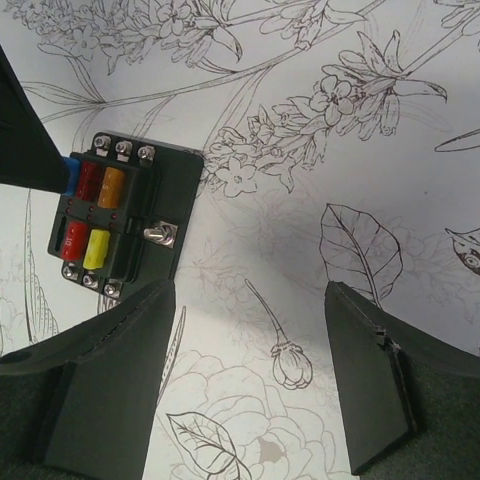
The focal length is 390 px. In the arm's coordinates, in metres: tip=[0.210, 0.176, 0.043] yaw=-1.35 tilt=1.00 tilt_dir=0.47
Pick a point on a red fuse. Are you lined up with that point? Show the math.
Red fuse: at (75, 242)
Spot straight below the gripper: (272, 286)
Gap right in the image ≈ -0.093 m
Gap up in the image ≈ 0.021 m
Image right, in the arm's axes = (cos(yaw), sin(yaw)) = (cos(-1.35), sin(-1.35)) = (0.219, -0.976)
Image up, in the arm's axes = (-sin(yaw), cos(yaw)) = (0.976, 0.219)
Move = gap right · image right + gap up · image up = -0.093 · (0.219, -0.976) + 0.021 · (0.976, 0.219) = (0.000, 0.095) m
Goal = tip + move = (0.210, 0.176) + (0.000, 0.095) = (0.210, 0.271) m
Distance to move = √(0.000² + 0.095²) = 0.095 m
Lined up (within 0.02 m)? 0.095 ≥ 0.02, so no
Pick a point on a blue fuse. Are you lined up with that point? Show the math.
Blue fuse: at (73, 164)
Spot straight below the gripper: (272, 286)
Gap right in the image ≈ -0.092 m
Gap up in the image ≈ 0.060 m
Image right, in the arm's axes = (cos(yaw), sin(yaw)) = (cos(-1.35), sin(-1.35)) = (0.219, -0.976)
Image up, in the arm's axes = (-sin(yaw), cos(yaw)) = (0.976, 0.219)
Move = gap right · image right + gap up · image up = -0.092 · (0.219, -0.976) + 0.060 · (0.976, 0.219) = (0.038, 0.103) m
Goal = tip + move = (0.210, 0.176) + (0.038, 0.103) = (0.248, 0.279) m
Distance to move = √(0.038² + 0.103²) = 0.110 m
Lined up (within 0.02 m)? 0.110 ≥ 0.02, so no
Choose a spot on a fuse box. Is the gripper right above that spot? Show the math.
Fuse box: at (124, 210)
Spot straight below the gripper: (272, 286)
Gap right in the image ≈ -0.068 m
Gap up in the image ≈ 0.037 m
Image right, in the arm's axes = (cos(yaw), sin(yaw)) = (cos(-1.35), sin(-1.35)) = (0.219, -0.976)
Image up, in the arm's axes = (-sin(yaw), cos(yaw)) = (0.976, 0.219)
Move = gap right · image right + gap up · image up = -0.068 · (0.219, -0.976) + 0.037 · (0.976, 0.219) = (0.021, 0.074) m
Goal = tip + move = (0.210, 0.176) + (0.021, 0.074) = (0.231, 0.250) m
Distance to move = √(0.021² + 0.074²) = 0.077 m
Lined up (within 0.02 m)? 0.077 ≥ 0.02, so no
